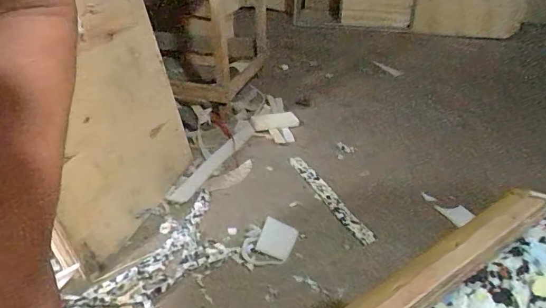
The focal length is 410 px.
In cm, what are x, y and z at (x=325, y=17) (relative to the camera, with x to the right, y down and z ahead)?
(35.1, -91.9, 277.3)

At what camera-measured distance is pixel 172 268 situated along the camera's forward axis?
98.2 cm

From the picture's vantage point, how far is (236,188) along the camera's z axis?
132.9 centimetres

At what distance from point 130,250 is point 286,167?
0.568m

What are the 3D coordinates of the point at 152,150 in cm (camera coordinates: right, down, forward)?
(-34.1, -1.1, 116.5)

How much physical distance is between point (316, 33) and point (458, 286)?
257.3 centimetres

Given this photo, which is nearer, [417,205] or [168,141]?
[168,141]

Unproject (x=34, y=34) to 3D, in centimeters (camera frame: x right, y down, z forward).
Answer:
(-14.6, -7.3, 25.1)

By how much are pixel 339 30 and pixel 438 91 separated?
1.255 meters

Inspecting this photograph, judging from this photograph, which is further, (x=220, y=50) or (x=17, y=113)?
(x=220, y=50)

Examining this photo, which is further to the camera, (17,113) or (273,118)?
(273,118)

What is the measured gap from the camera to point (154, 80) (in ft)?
3.847

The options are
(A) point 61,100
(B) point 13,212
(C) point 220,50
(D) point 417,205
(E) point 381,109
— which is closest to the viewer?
(B) point 13,212

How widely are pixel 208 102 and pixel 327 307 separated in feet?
3.375

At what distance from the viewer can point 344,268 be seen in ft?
3.322

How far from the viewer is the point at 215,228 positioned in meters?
1.132

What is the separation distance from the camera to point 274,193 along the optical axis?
1304 millimetres

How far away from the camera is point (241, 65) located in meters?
1.808

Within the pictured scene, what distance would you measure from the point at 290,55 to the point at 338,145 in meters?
0.964

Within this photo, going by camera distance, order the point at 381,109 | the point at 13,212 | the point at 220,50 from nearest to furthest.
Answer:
the point at 13,212
the point at 220,50
the point at 381,109

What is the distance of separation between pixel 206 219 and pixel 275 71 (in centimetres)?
125.6

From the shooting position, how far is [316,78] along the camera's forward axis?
2081 mm

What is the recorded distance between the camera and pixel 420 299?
0.310 metres
